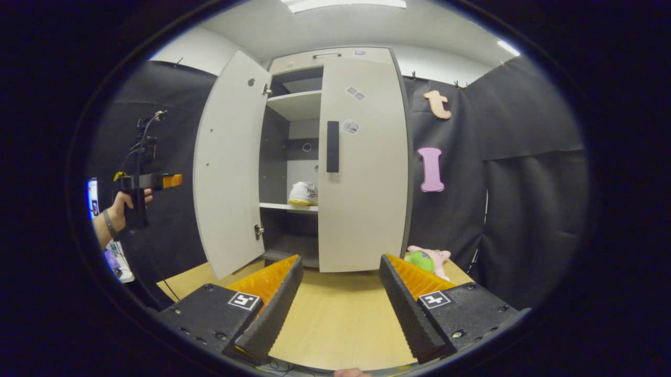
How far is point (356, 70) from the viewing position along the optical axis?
42.2 cm

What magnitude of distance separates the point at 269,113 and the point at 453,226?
130.3 cm

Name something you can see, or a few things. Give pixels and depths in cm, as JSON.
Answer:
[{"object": "plush toy", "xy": [427, 260], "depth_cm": 59.0}, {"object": "shoe", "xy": [304, 193], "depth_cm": 49.7}]

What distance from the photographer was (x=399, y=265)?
12.4 centimetres

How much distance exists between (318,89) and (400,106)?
1.543ft

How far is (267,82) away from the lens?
18.73 inches

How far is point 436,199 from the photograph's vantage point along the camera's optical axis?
37.09 inches

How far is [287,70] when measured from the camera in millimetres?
483

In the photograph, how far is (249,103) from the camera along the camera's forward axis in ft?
1.358

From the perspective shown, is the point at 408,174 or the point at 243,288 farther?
the point at 408,174

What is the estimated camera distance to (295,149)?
2.589 ft

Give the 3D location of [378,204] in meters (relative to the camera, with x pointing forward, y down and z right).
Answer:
(0.451, 0.039, 0.116)

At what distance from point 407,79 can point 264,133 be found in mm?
1174

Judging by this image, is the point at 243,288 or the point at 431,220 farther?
the point at 431,220

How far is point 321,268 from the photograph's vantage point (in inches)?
18.15

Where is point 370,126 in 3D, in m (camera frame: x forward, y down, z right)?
(0.432, -0.209, 0.094)

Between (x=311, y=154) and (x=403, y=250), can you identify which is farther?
(x=311, y=154)

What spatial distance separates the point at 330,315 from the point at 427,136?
1.161 meters
